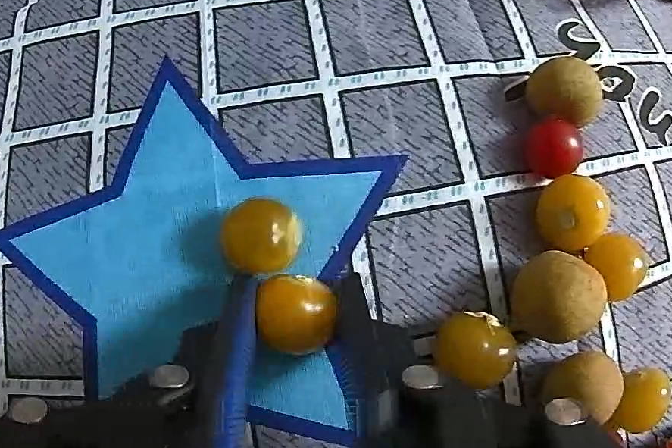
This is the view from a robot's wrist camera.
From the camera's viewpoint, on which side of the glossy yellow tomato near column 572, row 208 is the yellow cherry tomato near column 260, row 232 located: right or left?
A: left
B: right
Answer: A: left
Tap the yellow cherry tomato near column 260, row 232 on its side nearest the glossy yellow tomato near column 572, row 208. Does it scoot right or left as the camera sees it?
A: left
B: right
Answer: A: left
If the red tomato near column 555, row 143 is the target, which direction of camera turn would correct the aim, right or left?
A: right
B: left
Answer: A: right
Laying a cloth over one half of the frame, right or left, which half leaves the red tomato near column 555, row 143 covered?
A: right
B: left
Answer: A: right
